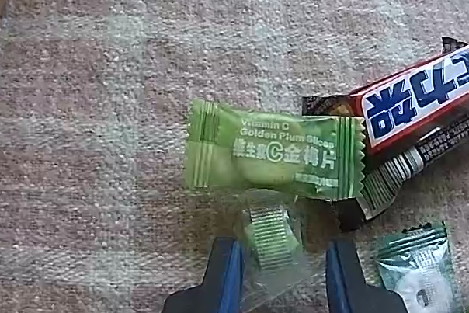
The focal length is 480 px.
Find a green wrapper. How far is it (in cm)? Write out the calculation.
Pixel: (234, 147)
Opposite edges: (187, 143), (362, 159)
Size in pixels = sqrt((362 - 187)**2 + (159 - 143)**2) = 176 px
Actual size ~ 4.7 cm
Depth = focal length * actual size / size in pixels = 480 * 4.7 / 176 = 12.8 cm
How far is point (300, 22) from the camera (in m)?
0.166
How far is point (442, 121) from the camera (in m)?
0.138
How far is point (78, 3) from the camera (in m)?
0.150
